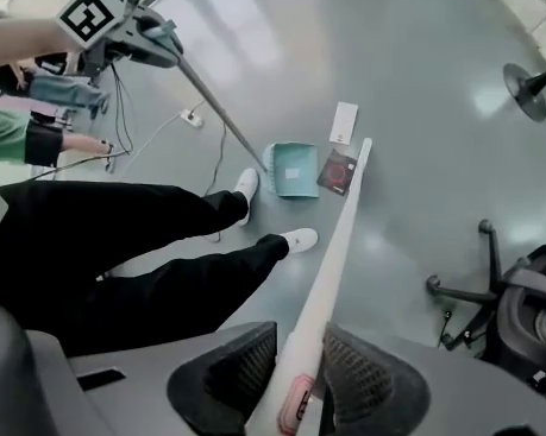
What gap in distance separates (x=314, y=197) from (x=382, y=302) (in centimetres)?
62.1

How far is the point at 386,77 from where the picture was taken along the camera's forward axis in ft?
2.228

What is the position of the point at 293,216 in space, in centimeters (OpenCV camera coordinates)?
(9.7, -0.6, 86.1)

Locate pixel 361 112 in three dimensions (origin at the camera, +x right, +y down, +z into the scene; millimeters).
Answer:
(401, -514, 733)

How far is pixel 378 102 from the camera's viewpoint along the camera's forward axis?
702 millimetres

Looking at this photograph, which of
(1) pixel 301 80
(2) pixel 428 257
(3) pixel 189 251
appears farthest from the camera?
(3) pixel 189 251

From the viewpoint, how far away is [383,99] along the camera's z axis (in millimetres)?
693

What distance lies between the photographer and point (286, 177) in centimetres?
86.2

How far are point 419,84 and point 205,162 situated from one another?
122.5 cm

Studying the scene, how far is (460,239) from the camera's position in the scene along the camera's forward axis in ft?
1.927

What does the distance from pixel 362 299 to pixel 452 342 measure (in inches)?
22.57

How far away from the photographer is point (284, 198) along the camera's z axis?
873 millimetres

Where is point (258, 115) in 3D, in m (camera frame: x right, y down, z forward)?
(-0.085, -0.539, 0.897)

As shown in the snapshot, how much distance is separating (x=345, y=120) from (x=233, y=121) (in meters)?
0.588

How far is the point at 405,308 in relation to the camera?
2.255 ft

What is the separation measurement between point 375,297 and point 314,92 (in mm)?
1074

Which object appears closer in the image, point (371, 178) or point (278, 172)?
point (371, 178)

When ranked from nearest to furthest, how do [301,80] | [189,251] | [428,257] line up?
[428,257]
[301,80]
[189,251]

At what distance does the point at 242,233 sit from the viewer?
0.953m

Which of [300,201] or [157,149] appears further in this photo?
[157,149]

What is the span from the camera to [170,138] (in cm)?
110.4

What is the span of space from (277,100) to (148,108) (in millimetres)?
1096
